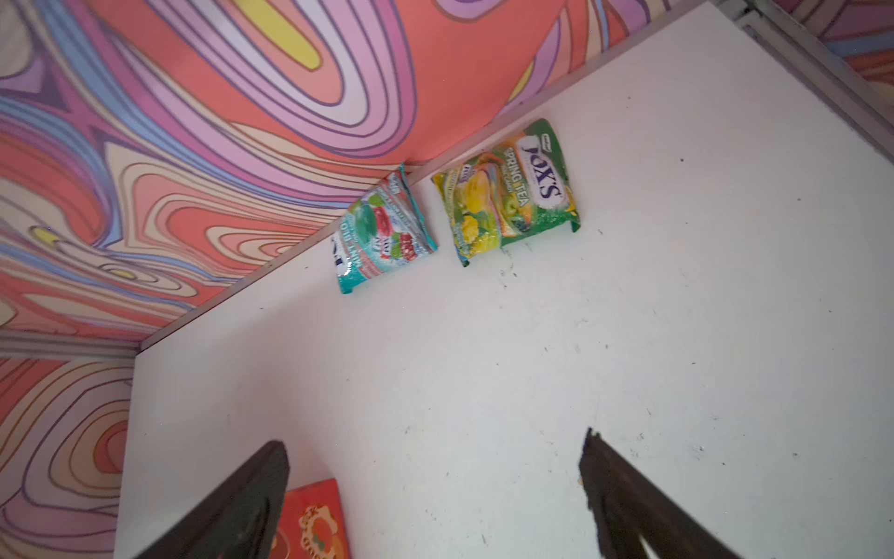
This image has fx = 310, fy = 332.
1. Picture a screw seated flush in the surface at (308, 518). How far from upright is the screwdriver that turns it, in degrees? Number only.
86
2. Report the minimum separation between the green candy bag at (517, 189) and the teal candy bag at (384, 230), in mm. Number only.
34
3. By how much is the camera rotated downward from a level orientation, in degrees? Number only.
62
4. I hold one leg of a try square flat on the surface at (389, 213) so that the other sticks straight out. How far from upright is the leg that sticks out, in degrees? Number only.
21
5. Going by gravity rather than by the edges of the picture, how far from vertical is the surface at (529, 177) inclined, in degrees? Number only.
80
